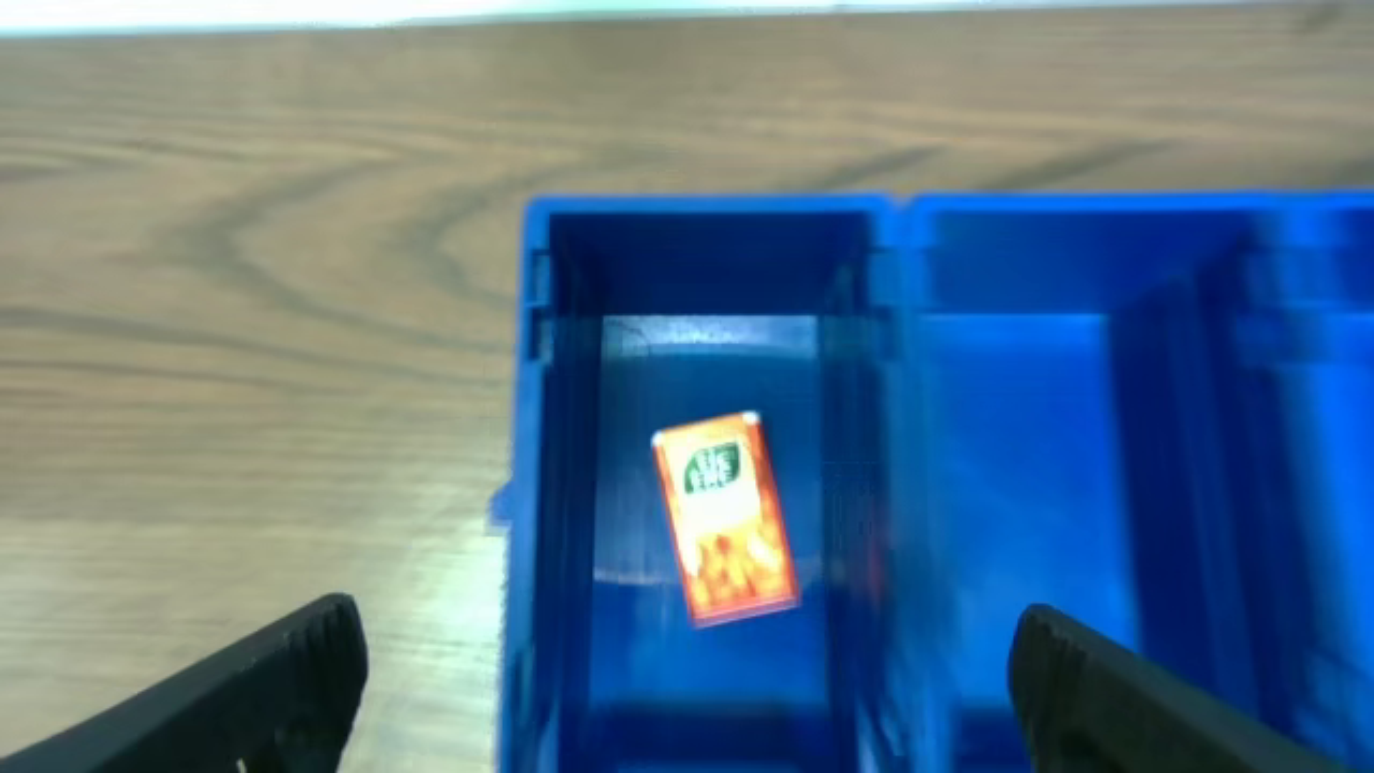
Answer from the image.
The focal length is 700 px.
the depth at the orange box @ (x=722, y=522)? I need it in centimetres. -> 22.1cm
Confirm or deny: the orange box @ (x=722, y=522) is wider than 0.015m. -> Yep
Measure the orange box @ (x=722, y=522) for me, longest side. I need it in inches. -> 2.4in
